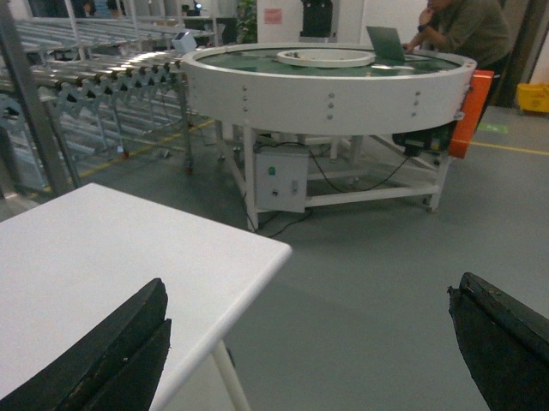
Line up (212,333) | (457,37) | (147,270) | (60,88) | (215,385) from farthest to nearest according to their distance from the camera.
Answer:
(457,37)
(60,88)
(215,385)
(147,270)
(212,333)

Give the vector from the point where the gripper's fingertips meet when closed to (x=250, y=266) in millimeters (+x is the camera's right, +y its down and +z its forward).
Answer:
(-56, 56, 409)

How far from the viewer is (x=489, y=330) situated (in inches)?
3.27

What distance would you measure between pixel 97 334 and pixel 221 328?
36.2 centimetres

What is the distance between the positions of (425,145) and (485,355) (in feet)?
6.376

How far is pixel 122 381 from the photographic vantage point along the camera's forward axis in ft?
0.255

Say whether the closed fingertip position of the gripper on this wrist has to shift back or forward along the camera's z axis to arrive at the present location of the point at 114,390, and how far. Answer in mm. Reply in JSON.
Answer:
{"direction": "back", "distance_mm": 24}

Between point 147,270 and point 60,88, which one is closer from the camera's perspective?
point 147,270

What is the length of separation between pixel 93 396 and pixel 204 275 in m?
0.434

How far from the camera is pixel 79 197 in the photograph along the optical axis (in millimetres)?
707

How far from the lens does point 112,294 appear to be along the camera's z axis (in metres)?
0.464

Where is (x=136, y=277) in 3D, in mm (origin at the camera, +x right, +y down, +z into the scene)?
(-207, 92, 492)

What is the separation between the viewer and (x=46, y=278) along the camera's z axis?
19.41 inches

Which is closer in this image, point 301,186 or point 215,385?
point 215,385

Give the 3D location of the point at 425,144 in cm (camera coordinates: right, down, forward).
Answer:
(76.0, -36.8, 184.8)

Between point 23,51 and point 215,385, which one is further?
point 23,51

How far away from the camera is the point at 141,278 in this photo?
490 mm

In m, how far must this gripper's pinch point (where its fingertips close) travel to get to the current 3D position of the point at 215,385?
0.647

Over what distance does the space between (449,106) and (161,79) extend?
1.670 meters

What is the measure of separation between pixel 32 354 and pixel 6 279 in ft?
0.567

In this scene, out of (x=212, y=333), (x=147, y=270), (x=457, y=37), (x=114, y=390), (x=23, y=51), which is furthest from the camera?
(x=457, y=37)

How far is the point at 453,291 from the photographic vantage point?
106 mm

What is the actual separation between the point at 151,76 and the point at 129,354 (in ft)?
7.565

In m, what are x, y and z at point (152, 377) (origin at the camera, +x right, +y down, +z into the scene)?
(-0.035, 0.044, 0.091)

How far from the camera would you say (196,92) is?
174.4 cm

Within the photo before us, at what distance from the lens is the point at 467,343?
9.5 centimetres

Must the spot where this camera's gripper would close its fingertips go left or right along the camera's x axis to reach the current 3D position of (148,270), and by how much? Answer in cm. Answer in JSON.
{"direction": "left", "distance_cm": 20.5}
